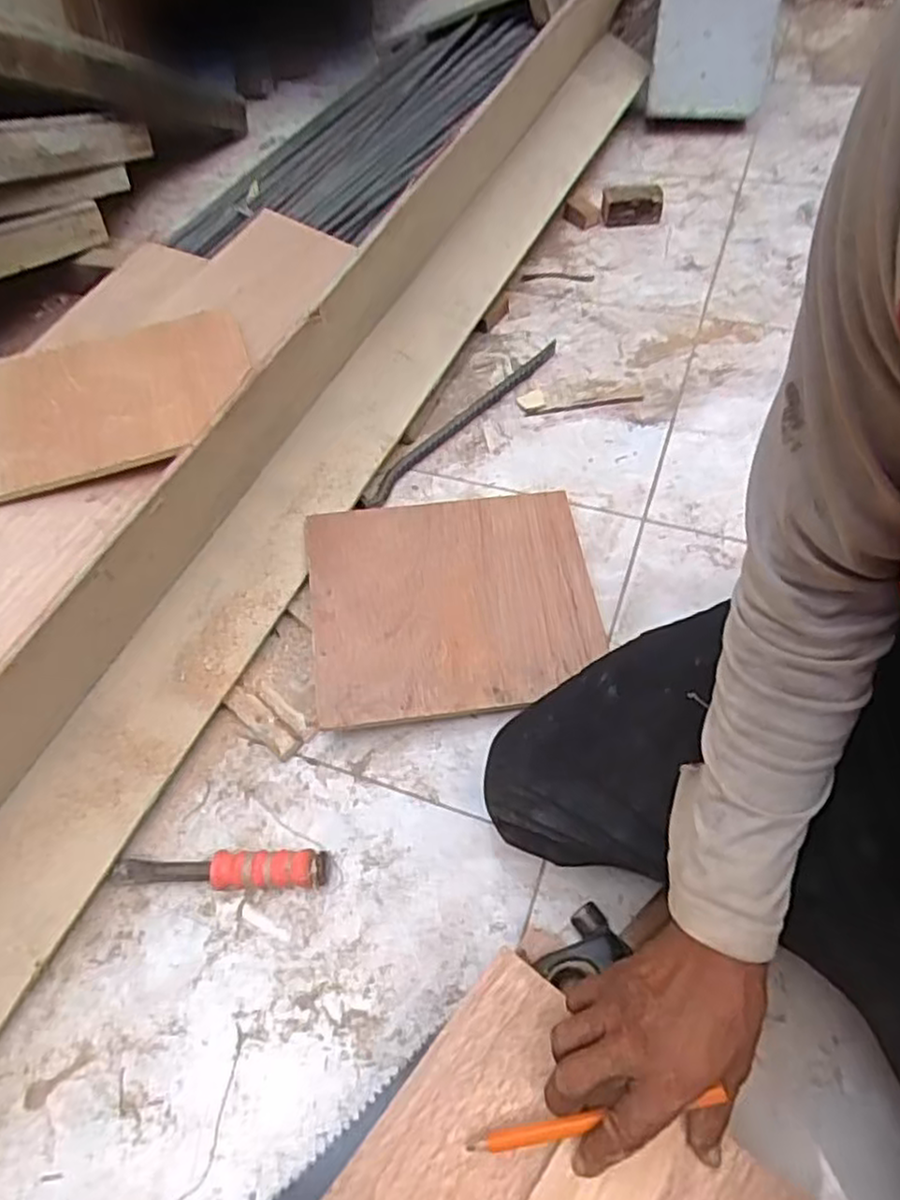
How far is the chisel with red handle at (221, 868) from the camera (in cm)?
65.1
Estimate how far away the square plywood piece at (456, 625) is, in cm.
77.2
